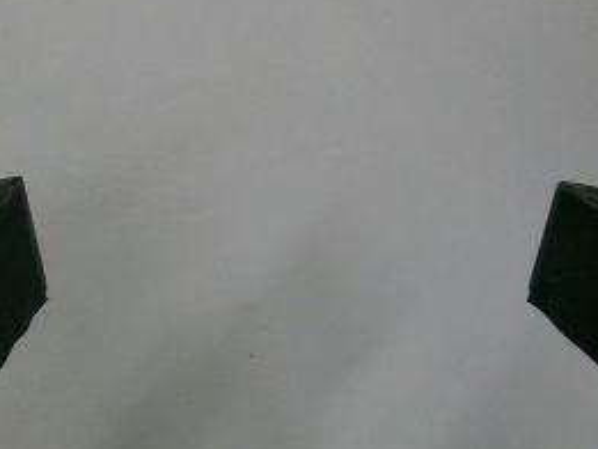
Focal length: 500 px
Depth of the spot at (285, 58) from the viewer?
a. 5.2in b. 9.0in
b
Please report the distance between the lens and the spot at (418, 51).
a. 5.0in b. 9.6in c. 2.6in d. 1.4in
b
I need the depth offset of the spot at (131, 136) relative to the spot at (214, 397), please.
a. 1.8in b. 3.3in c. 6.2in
a
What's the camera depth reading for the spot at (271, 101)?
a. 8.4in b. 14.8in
a
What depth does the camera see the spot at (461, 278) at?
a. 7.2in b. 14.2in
a
